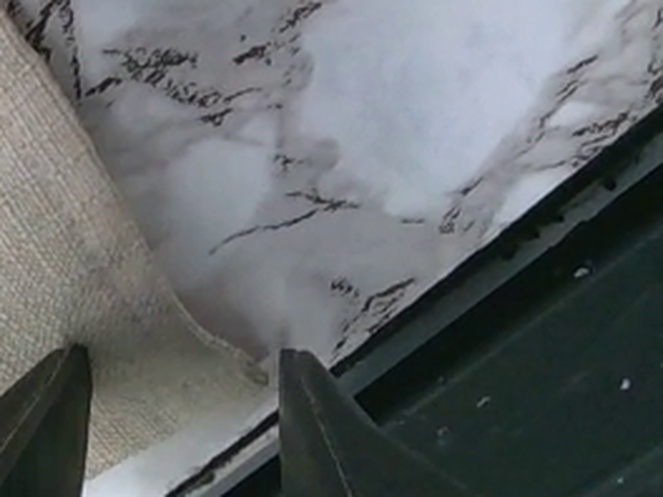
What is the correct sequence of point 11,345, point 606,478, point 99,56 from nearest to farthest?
point 99,56, point 11,345, point 606,478

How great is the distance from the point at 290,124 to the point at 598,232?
0.053 m

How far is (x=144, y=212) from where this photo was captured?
0.135m

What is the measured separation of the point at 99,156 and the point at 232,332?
36mm

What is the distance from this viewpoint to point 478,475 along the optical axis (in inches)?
7.04

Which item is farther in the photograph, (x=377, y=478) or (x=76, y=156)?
(x=76, y=156)

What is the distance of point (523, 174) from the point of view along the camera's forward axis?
142 mm

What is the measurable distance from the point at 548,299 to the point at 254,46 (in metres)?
0.065

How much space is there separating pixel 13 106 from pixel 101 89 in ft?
0.038

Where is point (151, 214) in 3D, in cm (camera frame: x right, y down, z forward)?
(-2.5, -0.5, 13.5)

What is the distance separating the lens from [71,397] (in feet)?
0.421

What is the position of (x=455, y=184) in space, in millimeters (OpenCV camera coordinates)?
(17, -9, 142)

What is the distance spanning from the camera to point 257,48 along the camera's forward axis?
12.4 cm

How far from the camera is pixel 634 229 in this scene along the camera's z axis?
154mm

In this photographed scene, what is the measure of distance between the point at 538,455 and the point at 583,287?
0.036 metres

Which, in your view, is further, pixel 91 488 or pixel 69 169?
pixel 91 488

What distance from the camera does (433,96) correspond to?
13.3cm

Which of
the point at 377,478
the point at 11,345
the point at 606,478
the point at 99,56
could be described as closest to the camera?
the point at 377,478

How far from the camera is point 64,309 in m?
0.141

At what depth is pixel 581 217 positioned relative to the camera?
0.151 metres

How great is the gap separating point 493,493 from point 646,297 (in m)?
0.047

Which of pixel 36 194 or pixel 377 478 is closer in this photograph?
pixel 377 478

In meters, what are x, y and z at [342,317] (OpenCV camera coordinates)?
(0.001, 0.010, 0.151)
